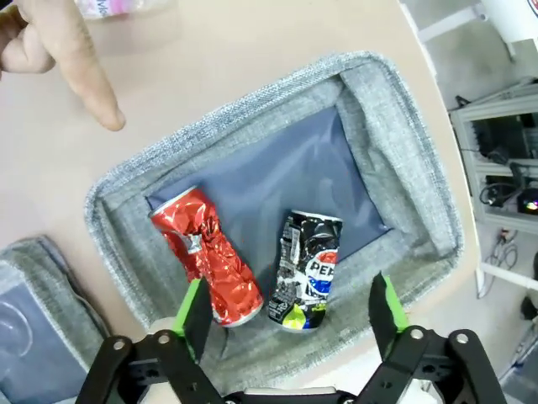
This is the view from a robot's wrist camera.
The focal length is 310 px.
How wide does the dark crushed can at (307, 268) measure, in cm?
That'd be about 5.3 centimetres.
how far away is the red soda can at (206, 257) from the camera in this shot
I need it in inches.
10.0 inches or so.
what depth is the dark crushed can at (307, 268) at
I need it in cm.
Looks like 27.1 centimetres.
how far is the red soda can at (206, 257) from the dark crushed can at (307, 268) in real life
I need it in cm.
approx 9.0 centimetres
